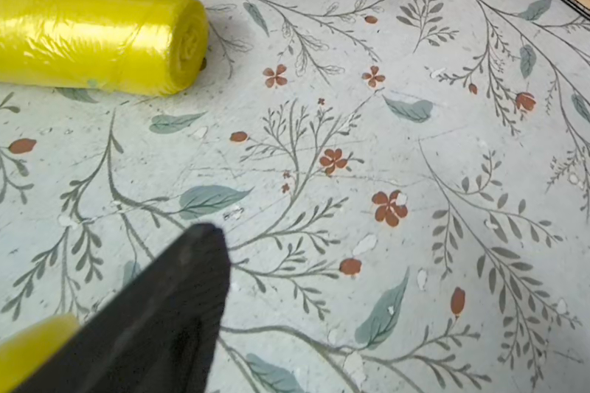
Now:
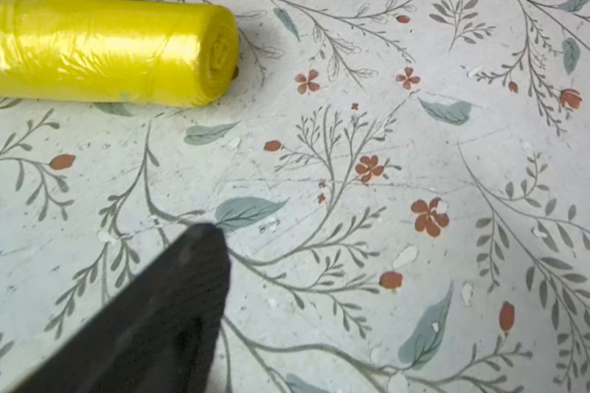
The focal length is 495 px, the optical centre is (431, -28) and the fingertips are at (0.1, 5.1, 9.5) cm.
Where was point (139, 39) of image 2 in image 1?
[110, 27]
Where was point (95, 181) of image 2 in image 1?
[56, 166]
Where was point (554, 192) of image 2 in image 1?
[507, 188]
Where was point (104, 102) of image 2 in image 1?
[67, 88]
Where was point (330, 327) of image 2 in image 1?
[290, 309]
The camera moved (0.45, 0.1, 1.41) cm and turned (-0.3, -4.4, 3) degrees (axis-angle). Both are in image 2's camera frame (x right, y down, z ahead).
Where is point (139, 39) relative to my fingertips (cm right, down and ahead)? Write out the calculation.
Match in image 1: (110, 27)
Lens distortion: small
With the camera's turn undone = (110, 27) rotated by (0.3, 4.4, -3) degrees = (165, 37)
Shift in x = 165 - 139 = 26 px
Pixels from centre = 165 - 431 = -266 px
Depth = (focal length * move right - pixels from centre * move ahead) / shift = (495 * 0.45 - (-266) * 1.41) / 26 = (222.75 - (-375.06)) / 26 = 597.81 / 26 = 23.0 cm
Right of the camera ≈ -13.6 cm
Down from the camera ≈ 2.9 cm
From the fingertips = (right, down, depth) - fingertips = (-13.6, 2.9, 23.0) - (0.1, 5.1, 9.5) = (-13.7, -2.2, 13.5) cm
Between the fingers? no
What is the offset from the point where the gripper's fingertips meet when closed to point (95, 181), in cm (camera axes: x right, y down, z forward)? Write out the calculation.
Match in image 1: (56, 166)
Lens distortion: small
With the camera's turn undone = (56, 166) rotated by (0.3, 4.4, -3) degrees = (123, 170)
Shift in x = 123 - 95 = 28 px
Pixels from centre = 123 - 431 = -308 px
Depth = (focal length * move right - pixels from centre * move ahead) / shift = (495 * 0.45 - (-308) * 1.41) / 28 = (222.75 - (-434.28)) / 28 = 657.03 / 28 = 23.5 cm
Right of the camera ≈ -16.0 cm
Down from the camera ≈ 9.3 cm
From the fingertips = (right, down, depth) - fingertips = (-16.0, 9.3, 23.5) - (0.1, 5.1, 9.5) = (-16.1, 4.2, 14.0) cm
Between the fingers? no
